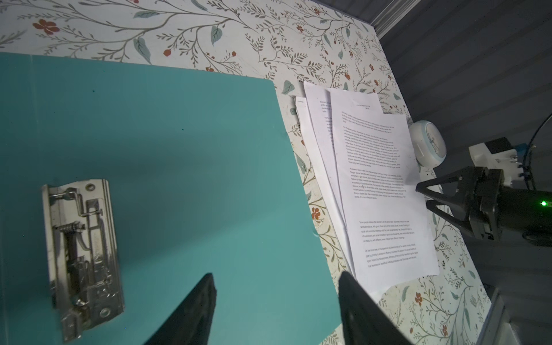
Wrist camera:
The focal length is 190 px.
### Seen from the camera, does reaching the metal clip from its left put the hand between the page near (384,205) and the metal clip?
no

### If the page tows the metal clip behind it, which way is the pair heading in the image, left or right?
right

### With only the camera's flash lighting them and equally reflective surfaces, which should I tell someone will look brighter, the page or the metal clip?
the metal clip

